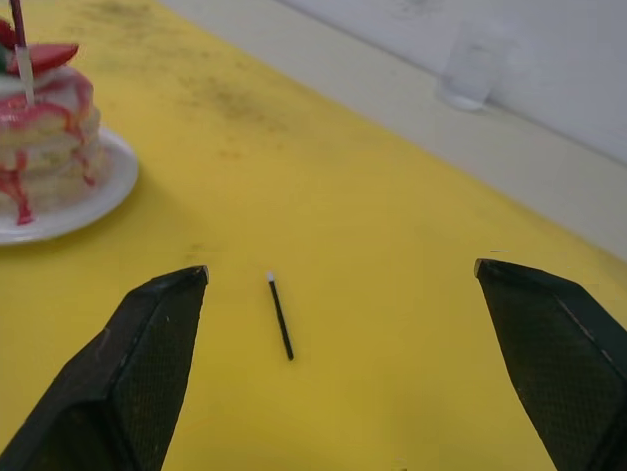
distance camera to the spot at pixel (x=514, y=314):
0.087 metres
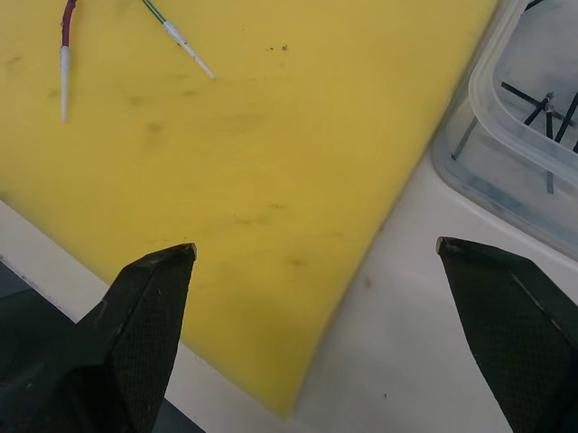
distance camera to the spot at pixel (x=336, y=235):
0.166 metres
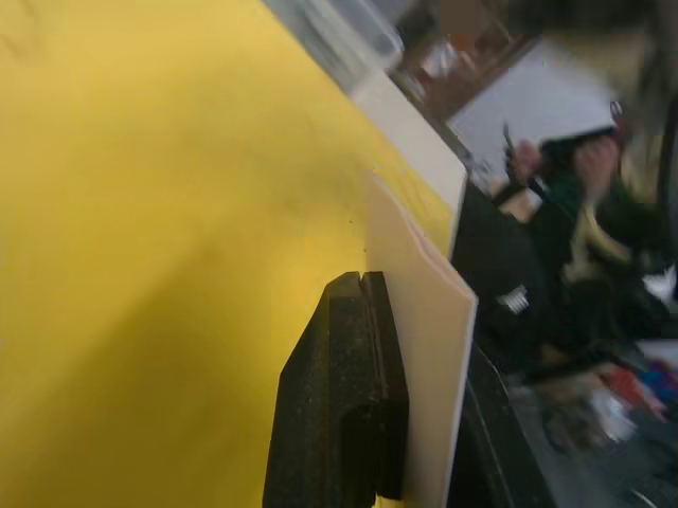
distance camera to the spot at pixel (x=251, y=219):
0.203 metres
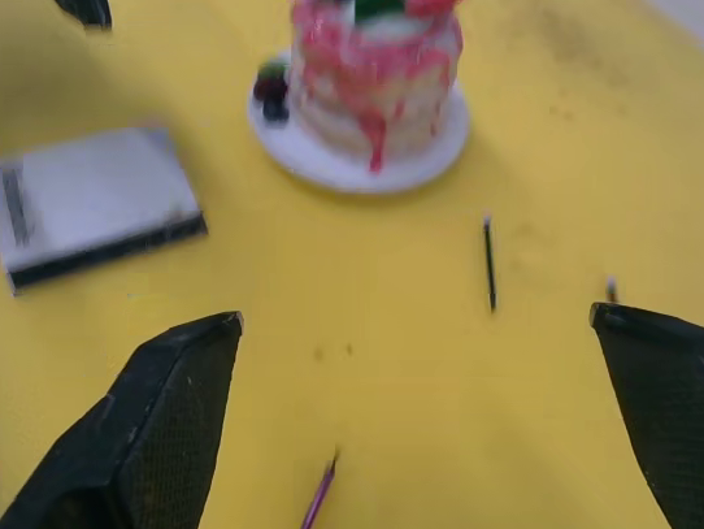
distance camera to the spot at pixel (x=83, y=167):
0.257 metres
